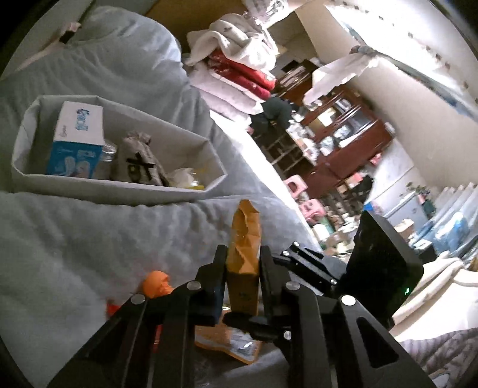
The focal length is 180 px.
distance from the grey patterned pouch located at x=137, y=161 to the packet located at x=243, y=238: 0.19 metres
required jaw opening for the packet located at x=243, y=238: 0.02 metres
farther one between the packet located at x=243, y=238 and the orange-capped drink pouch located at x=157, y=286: the orange-capped drink pouch
